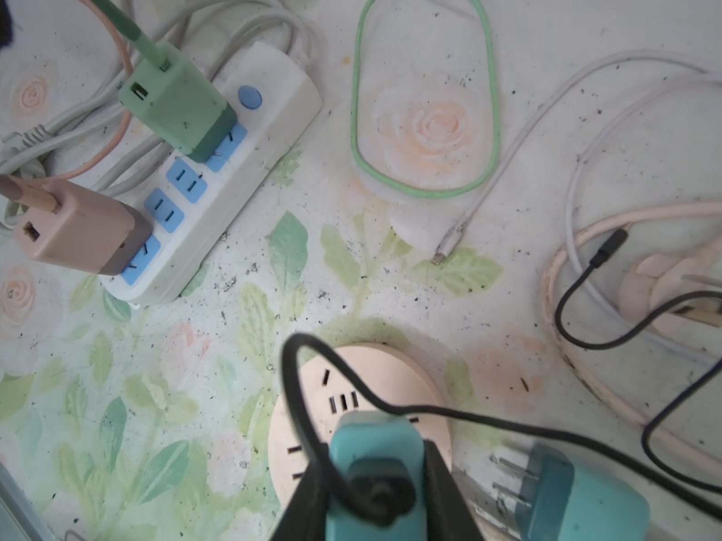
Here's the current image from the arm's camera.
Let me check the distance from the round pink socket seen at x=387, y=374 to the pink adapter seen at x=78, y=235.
I get 18.6 centimetres.
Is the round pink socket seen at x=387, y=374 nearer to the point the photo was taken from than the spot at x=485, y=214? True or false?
True.
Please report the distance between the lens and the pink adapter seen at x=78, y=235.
Roughly 17.8 centimetres from the viewpoint.
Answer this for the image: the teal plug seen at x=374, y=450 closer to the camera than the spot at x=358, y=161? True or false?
True.
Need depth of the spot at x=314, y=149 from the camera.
22.6 centimetres or so.
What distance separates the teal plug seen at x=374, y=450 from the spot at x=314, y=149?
Just about 19.7 centimetres.
